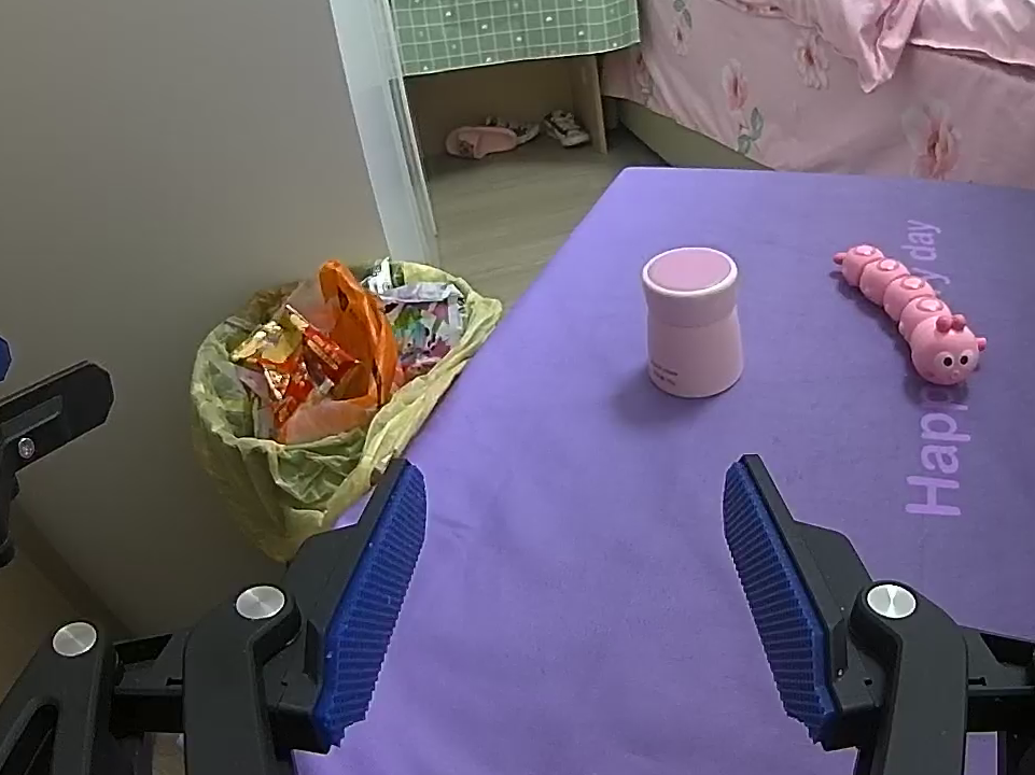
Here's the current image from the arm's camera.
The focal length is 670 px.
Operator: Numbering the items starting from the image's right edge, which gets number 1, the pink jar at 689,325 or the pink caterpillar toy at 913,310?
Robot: the pink caterpillar toy
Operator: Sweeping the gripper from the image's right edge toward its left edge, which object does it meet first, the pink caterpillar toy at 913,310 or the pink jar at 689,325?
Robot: the pink caterpillar toy
